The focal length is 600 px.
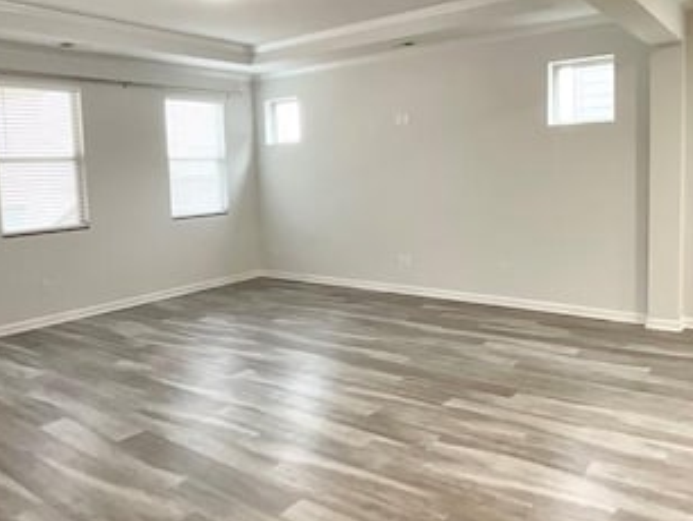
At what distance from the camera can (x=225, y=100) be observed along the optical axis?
756 centimetres

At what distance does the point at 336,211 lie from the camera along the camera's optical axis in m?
7.39

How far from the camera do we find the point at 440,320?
228 inches

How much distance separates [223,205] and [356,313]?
2.63 meters

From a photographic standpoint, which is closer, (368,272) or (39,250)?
(39,250)

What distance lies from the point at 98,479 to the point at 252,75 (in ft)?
19.4

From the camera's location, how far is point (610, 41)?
5291 millimetres

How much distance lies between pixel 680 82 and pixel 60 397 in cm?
526

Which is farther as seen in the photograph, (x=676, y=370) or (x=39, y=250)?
(x=39, y=250)

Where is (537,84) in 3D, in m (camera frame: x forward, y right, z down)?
(5.70, 1.82, -1.70)

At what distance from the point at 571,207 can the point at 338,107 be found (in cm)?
296

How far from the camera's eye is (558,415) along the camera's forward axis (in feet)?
11.8

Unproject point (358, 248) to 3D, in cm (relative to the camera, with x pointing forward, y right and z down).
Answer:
(728, 14, -18)

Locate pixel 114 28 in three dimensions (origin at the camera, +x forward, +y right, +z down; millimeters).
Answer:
(5452, -2186, -2193)

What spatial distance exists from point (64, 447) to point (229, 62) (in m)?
4.78

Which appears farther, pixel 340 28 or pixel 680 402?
pixel 340 28

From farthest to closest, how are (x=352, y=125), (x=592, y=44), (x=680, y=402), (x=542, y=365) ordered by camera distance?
(x=352, y=125) → (x=592, y=44) → (x=542, y=365) → (x=680, y=402)

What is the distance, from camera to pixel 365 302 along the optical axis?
664cm

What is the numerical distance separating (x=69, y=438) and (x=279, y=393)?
4.20 feet

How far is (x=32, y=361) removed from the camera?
481 centimetres

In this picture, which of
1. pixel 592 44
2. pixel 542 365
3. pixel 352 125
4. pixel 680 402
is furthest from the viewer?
pixel 352 125

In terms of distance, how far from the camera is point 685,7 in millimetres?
4815

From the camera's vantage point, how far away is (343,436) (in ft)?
11.2
